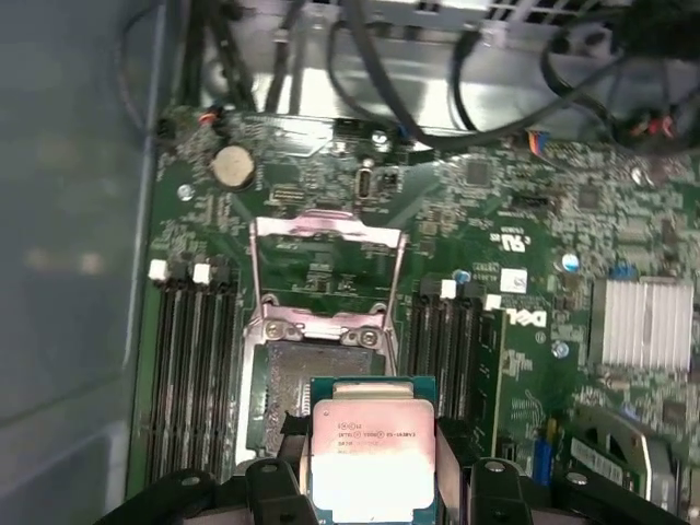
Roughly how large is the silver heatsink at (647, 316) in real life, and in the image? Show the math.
Actual size ≈ 4.1 cm
Endpoints: (645, 366), (650, 283)
Apparent size = √((650 - 645)² + (366 - 283)²) = 83 px
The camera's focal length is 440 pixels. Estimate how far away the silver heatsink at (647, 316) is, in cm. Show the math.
Distance from the camera = focal length × actual size / apparent size = 440 × 4.1 / 83 = 21.7 cm
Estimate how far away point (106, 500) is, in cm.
20.4
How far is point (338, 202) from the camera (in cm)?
22.0
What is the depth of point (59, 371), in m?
0.159
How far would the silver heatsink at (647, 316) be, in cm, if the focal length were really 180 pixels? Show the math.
Distance from the camera = focal length × actual size / apparent size = 180 × 4.1 / 83 = 8.9 cm
